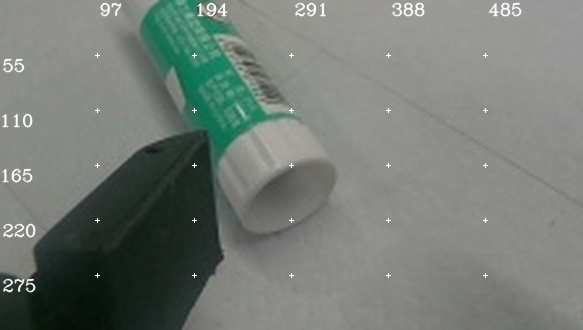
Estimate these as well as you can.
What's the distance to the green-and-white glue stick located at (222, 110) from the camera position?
13.8 cm
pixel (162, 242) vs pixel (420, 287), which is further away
pixel (420, 287)
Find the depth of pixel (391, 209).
14.5 cm
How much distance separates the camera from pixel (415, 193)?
14.7 cm
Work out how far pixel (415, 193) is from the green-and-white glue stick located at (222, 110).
5.4 cm
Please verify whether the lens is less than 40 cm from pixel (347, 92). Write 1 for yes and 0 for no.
1
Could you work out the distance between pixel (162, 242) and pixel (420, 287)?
7.4 cm
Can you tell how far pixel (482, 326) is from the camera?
12.6 cm
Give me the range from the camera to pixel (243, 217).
13.2 cm
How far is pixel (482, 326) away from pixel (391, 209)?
3.6 cm
